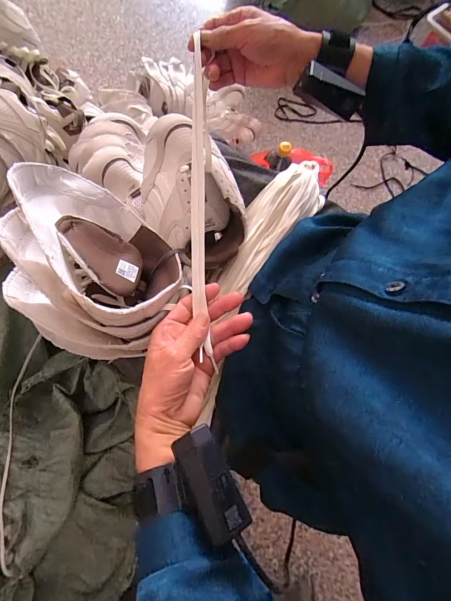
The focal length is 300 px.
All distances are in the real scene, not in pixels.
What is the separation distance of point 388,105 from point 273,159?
1.372 feet

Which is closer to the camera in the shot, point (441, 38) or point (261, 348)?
point (261, 348)

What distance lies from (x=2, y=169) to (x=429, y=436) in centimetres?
54.1

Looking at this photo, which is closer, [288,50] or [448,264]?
[448,264]

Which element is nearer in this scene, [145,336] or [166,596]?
[166,596]

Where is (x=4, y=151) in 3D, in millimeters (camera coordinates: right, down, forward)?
(-321, -216, 372)

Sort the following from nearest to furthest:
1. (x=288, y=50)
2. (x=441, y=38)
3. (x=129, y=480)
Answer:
1. (x=288, y=50)
2. (x=129, y=480)
3. (x=441, y=38)

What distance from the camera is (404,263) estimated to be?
246 mm

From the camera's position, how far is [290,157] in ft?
2.360

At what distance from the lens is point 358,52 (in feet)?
1.020

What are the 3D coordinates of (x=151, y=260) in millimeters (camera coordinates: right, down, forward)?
(-104, -59, 393)

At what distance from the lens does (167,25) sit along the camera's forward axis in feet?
3.204

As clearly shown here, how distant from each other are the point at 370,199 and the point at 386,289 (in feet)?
2.821

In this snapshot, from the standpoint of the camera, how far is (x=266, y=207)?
43.2 centimetres

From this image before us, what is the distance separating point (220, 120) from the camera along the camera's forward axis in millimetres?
801

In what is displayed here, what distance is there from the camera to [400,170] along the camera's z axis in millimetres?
975

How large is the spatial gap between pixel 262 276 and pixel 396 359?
223 mm

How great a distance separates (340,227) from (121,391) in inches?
18.68

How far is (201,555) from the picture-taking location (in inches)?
9.51

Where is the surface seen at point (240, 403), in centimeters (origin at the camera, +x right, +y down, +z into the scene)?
(1.2, 12.0, 40.3)

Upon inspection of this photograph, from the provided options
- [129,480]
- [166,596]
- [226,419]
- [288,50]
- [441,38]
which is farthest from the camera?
[441,38]

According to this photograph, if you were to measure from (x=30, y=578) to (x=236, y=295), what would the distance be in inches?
26.56

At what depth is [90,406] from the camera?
63.7 centimetres
